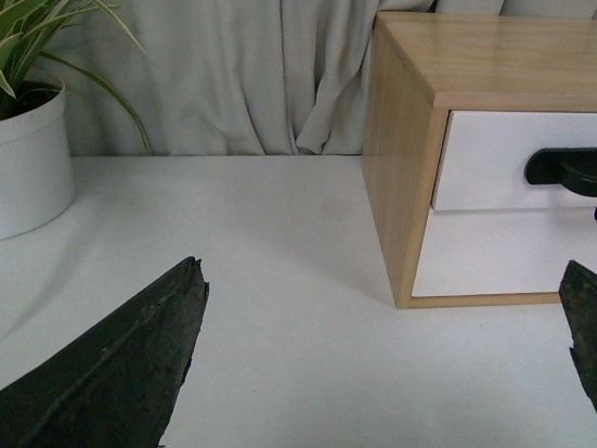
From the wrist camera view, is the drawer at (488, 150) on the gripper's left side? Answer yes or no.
no
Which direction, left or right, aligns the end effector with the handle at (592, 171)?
right
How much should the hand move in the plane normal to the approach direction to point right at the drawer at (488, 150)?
3.7 inches right, 2.2 inches down
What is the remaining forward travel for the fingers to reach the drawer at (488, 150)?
7.7 inches
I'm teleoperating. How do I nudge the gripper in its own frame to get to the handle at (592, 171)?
6.5 inches right, 2.6 inches down, 7.2 inches forward
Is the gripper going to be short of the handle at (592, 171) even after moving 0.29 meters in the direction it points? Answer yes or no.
no
